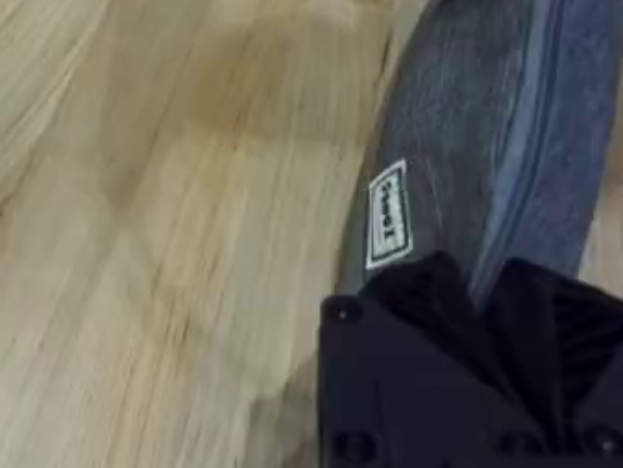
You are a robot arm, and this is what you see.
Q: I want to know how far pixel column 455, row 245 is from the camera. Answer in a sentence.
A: It's about 0.208 m away.
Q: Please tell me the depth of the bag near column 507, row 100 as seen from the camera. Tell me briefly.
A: Somewhere near 0.211 m.
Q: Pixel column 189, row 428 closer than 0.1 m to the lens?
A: no
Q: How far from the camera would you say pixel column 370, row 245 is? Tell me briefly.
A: Depth: 0.231 m.
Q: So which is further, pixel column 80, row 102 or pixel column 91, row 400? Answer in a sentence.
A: Pixel column 80, row 102 is more distant.
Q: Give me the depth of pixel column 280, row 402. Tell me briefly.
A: About 0.241 m.
